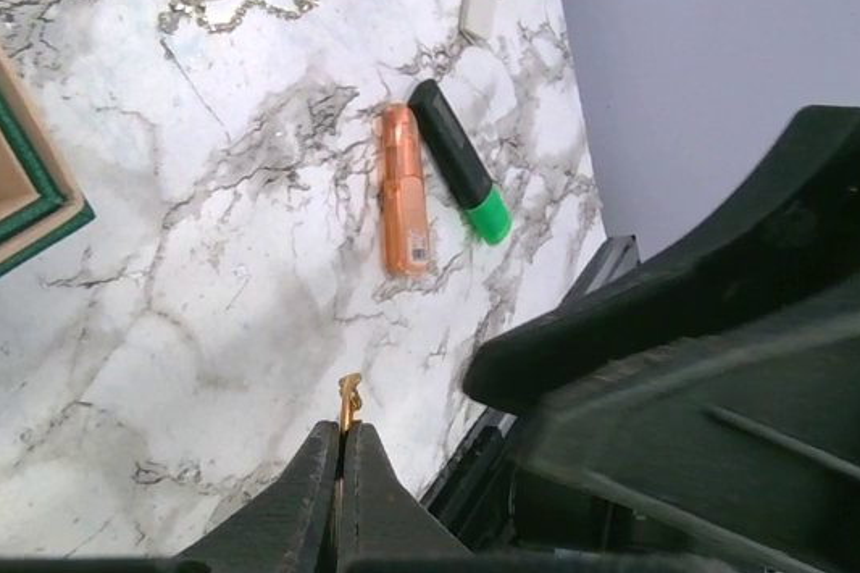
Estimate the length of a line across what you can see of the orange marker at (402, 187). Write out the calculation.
Real size ≈ 8.4 cm
Edge pixels: (398, 105), (408, 274)
Size in the image = √((408 - 398)² + (274 - 105)²) = 169 px
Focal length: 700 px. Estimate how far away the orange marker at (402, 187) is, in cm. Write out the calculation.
Distance from the camera = focal length · real size / size in the image = 700 · 8.4 / 169 = 34.8 cm
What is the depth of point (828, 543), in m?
0.148
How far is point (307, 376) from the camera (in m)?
0.310
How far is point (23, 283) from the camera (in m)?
0.208
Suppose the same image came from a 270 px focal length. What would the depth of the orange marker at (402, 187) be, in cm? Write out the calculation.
Distance from the camera = focal length · real size / size in the image = 270 · 8.4 / 169 = 13.4 cm
